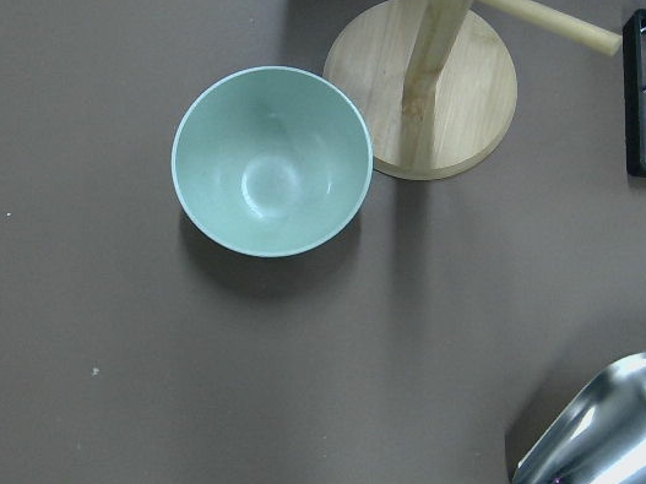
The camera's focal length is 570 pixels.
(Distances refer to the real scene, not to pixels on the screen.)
Distance from the spot at pixel (x=226, y=288) to the spot at pixel (x=587, y=349)? Around 264 mm.
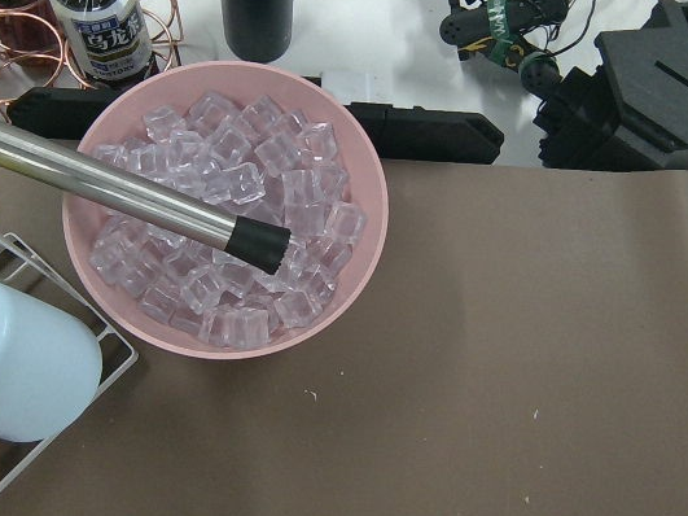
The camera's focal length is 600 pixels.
Distance from the spot at pixel (x=673, y=58) to the spot at pixel (x=119, y=176)? Around 483 mm.
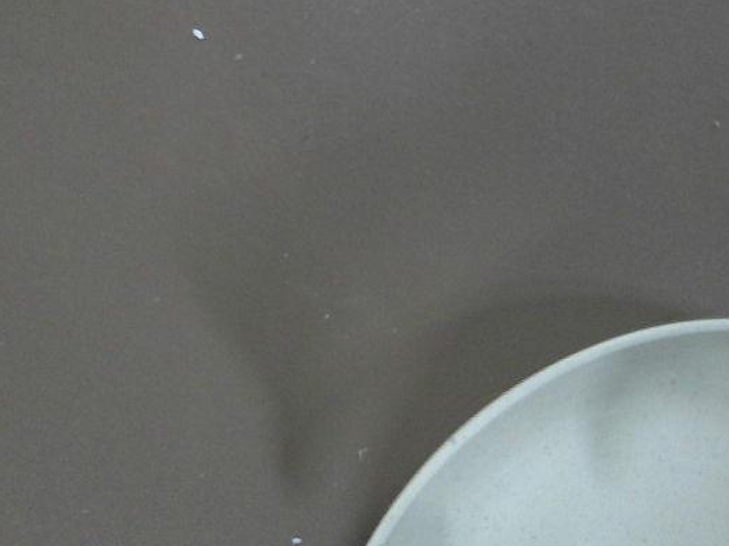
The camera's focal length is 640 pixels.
Distance from the spot at pixel (x=129, y=413) to the spot at pixel (x=531, y=132)? Around 133 mm.
